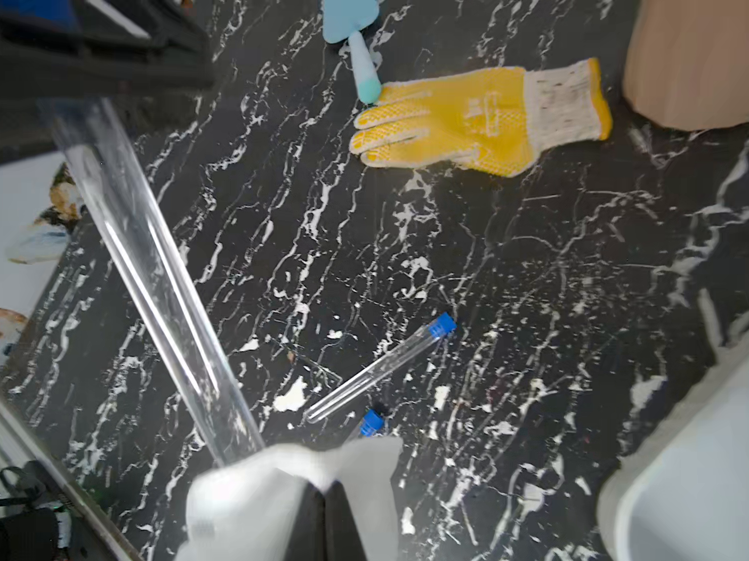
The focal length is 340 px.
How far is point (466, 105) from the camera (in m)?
0.341
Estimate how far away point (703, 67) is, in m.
0.236
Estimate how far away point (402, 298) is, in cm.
33.0
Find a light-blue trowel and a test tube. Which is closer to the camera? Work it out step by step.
Light-blue trowel: pixel (340, 28), depth ≈ 42.5 cm
Test tube: pixel (430, 332), depth ≈ 30.6 cm
Compare the depths: 30.6 < 42.5
Answer: test tube
